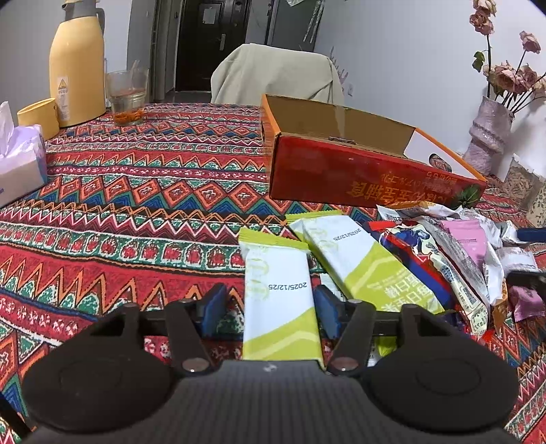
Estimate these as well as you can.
Query: Does the camera see pixel [149, 46] from a shorter distance than pixel [268, 327]? (Y/N)
Result: N
Query: Depth to pixel [237, 139], please. A rough figure will do.
Result: about 370 mm
Query: farther from camera: pixel [223, 35] than pixel [347, 156]? (Y/N)
Result: Y
Query: camera to pixel [105, 144] distance pls
A rough figure will do.
Result: about 313 mm
